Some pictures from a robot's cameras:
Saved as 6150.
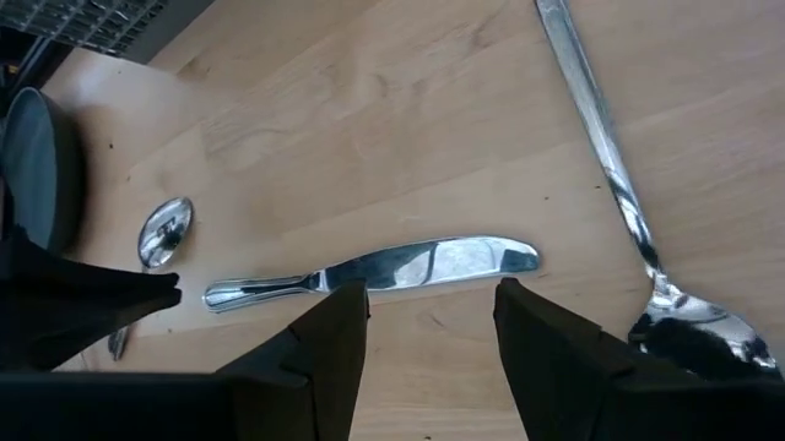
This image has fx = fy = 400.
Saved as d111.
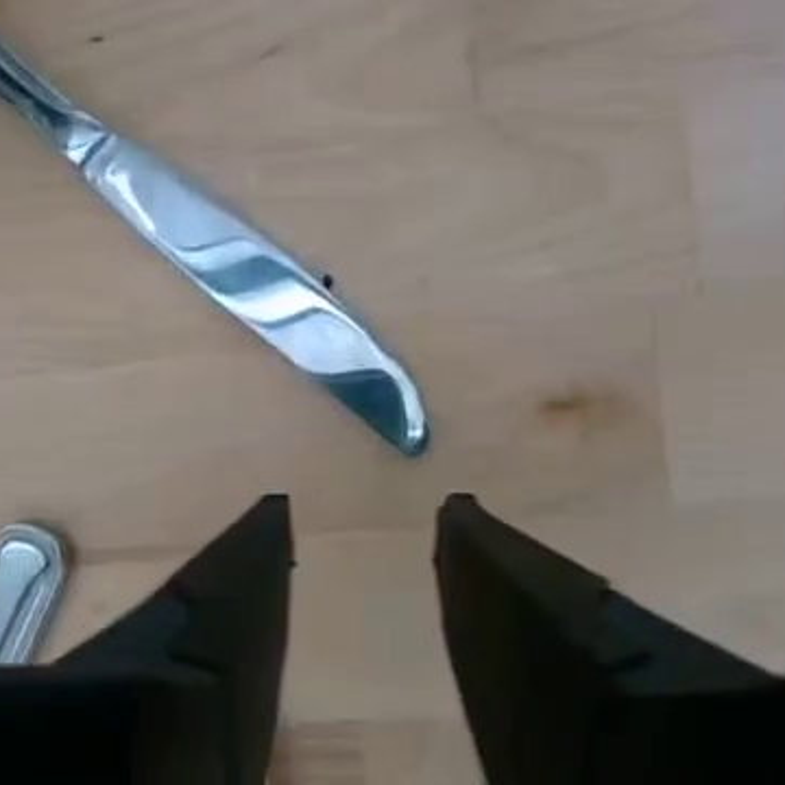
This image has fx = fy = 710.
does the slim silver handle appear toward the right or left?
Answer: left
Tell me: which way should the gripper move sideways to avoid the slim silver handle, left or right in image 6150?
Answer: left
